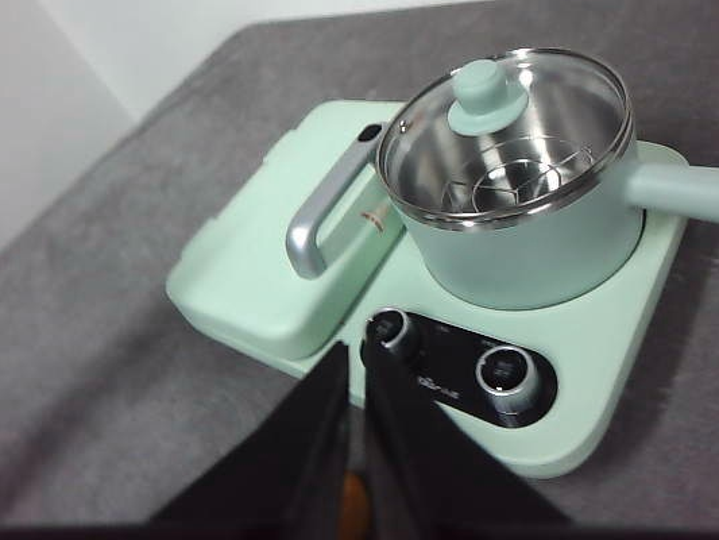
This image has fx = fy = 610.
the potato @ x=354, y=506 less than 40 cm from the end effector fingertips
Yes

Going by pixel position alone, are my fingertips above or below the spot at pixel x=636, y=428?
Above

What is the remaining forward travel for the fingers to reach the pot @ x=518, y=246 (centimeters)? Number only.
21.2

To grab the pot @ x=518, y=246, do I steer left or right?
right

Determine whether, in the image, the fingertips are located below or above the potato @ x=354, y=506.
Above

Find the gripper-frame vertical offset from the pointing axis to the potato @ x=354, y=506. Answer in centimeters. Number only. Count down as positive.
23.0

